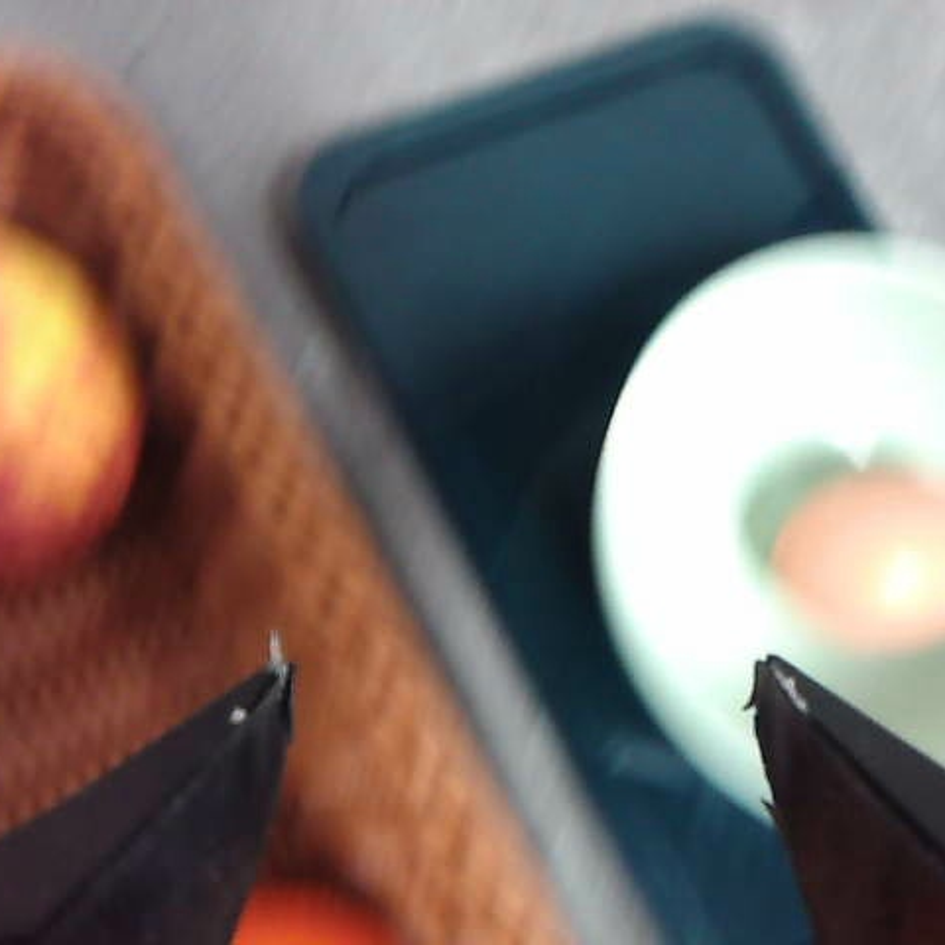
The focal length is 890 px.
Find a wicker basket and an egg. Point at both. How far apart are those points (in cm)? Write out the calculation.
Wicker basket: pixel (20, 693), depth: about 20.9 cm
Egg: pixel (890, 560), depth: about 25.1 cm
Gap in the image plane: about 22.1 cm
Depth gap = 25.1 - 20.9 = 4.2 cm
Total distance = sqrt(gap in the image plane^2 + depth gap^2) = sqrt(22.1^2 + 4.2^2) = 22.5 cm
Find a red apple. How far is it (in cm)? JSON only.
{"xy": [10, 392], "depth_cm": 16.1}
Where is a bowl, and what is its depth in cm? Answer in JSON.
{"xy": [833, 353], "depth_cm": 25.0}
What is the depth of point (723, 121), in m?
0.29
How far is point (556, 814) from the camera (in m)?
0.23
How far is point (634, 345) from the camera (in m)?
0.27
